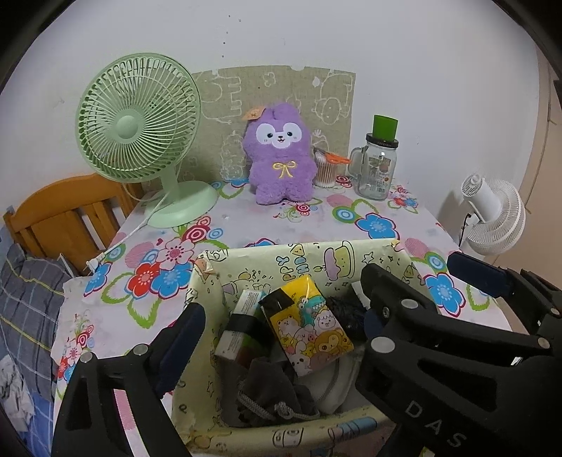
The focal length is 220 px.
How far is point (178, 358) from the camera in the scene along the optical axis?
3.00 inches

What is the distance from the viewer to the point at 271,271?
19.6 centimetres

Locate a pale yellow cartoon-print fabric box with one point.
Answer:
(309,258)

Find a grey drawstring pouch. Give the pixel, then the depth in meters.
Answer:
(270, 390), 0.129 meters

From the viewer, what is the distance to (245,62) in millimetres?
334

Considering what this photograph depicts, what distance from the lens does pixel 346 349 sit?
14.6cm

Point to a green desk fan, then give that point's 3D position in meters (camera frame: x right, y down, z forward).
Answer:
(141, 127), at (-0.196, -0.163, 0.216)

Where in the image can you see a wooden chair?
(67, 214)

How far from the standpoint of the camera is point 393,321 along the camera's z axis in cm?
6.6

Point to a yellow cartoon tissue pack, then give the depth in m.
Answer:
(309, 330), 0.156 m

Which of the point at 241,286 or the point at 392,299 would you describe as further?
the point at 241,286

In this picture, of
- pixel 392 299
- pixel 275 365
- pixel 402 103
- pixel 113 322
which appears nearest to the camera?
pixel 392 299

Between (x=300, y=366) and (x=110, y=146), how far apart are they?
36.1 centimetres

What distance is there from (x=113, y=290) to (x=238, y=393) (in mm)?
265

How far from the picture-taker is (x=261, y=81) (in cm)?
37.0

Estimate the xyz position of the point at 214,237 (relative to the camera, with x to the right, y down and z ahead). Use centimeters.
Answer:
(-11.6, -1.5, 35.1)

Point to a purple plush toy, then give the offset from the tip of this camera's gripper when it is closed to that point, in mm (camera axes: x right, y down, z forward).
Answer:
(279, 158), offset (-7, -198, 253)

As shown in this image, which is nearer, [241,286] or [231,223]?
[241,286]

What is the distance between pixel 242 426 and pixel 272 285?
134mm

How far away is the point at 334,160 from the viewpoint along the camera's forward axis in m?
0.412

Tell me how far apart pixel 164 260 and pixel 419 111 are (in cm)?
70.3

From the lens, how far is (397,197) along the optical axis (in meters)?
0.464

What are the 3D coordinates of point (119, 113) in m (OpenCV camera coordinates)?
(-0.223, -0.180, 0.189)
